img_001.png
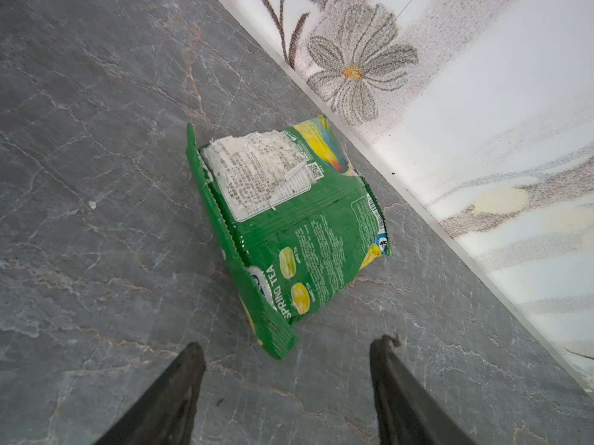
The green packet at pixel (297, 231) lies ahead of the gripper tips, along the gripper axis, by 2.9 in.
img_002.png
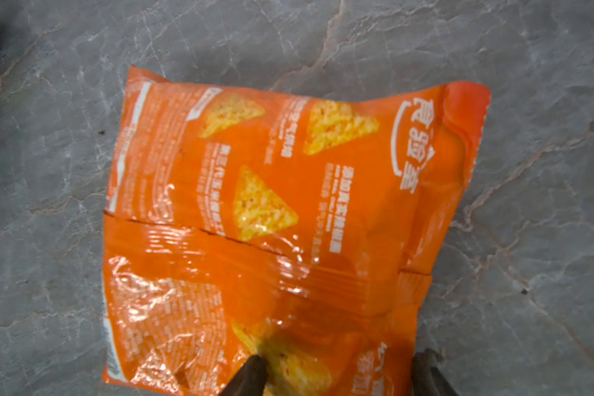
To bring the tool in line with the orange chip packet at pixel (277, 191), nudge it left.
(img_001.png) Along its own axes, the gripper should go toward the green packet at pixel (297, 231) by 0.4 in right and 0.3 in up.
